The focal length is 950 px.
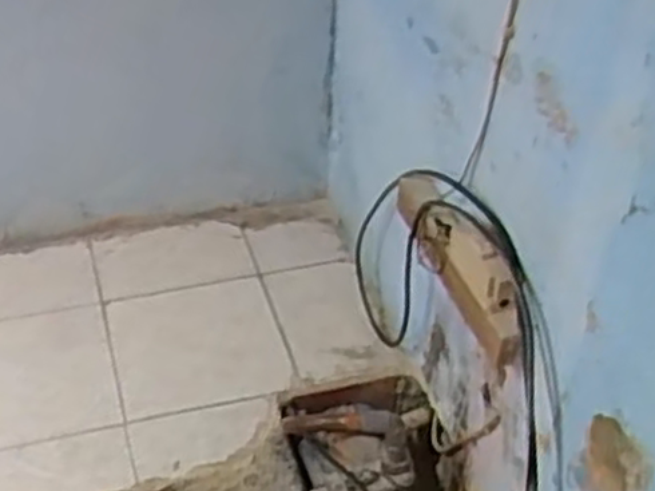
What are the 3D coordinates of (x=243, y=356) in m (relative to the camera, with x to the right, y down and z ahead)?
(-0.146, 0.194, 1.653)

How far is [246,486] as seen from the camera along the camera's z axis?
1449 millimetres

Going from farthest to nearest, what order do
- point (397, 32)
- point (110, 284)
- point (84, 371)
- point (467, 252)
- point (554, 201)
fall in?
point (110, 284) > point (84, 371) > point (397, 32) > point (467, 252) > point (554, 201)

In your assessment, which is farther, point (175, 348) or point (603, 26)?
point (175, 348)

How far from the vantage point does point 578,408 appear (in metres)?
1.115

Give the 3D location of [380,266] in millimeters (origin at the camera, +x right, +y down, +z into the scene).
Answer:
(89, 37, 1619)

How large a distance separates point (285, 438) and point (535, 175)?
24.49 inches

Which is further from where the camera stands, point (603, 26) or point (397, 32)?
point (397, 32)

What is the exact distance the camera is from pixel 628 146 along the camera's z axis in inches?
35.95

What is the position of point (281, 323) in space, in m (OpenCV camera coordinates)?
(-0.083, 0.139, 1.702)

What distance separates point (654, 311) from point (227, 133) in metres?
1.176

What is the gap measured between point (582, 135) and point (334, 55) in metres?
0.808

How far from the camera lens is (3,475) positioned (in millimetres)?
1460

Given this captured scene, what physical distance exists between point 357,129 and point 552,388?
0.716 metres

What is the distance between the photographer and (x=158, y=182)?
196.7 centimetres

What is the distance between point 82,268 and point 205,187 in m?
0.314

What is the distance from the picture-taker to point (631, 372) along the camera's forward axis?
97.7cm

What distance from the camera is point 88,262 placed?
73.09 inches

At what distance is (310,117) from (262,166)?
15.2cm

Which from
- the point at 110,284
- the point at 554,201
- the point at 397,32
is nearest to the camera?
the point at 554,201

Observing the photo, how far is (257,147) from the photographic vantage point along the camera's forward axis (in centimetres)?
193.6

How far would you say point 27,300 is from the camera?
177.5cm

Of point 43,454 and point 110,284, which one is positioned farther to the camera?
point 110,284
